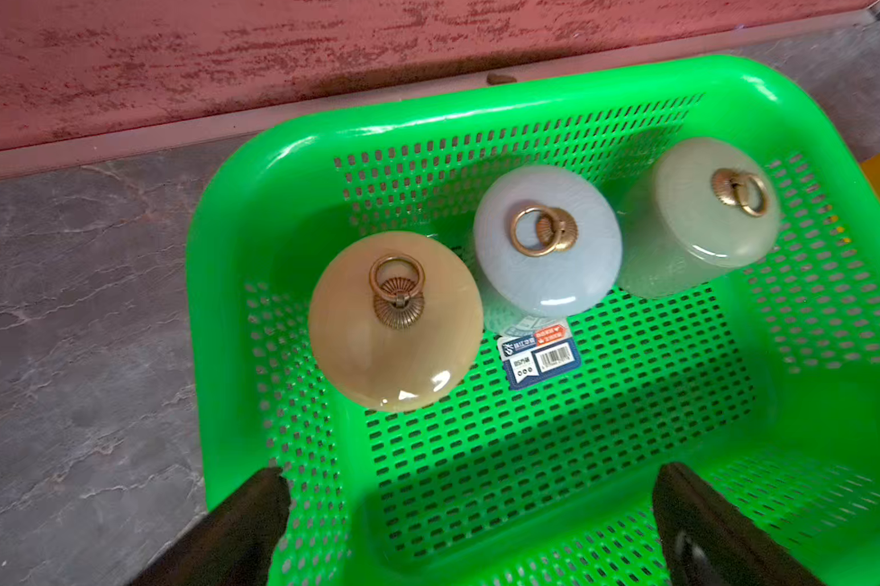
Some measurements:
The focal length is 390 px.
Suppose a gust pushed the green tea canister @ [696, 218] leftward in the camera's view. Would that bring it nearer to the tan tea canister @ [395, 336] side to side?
yes

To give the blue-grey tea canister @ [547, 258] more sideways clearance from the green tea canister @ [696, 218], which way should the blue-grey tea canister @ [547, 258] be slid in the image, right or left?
left

